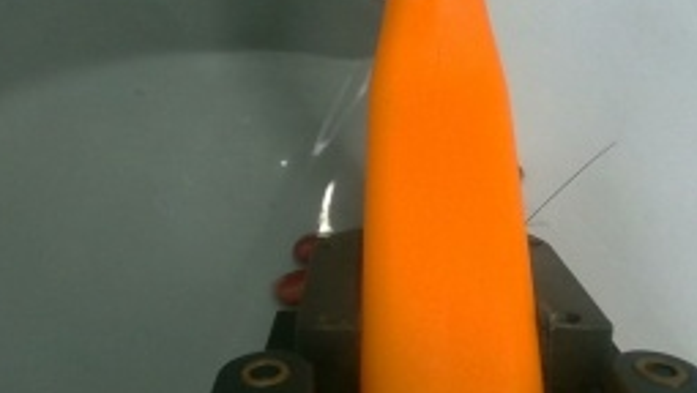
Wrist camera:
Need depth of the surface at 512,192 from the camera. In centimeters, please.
8.5
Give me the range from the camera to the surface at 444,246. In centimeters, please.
8.0
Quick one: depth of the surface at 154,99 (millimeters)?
177
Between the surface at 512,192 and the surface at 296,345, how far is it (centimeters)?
3.8
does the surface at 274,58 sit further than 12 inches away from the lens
no
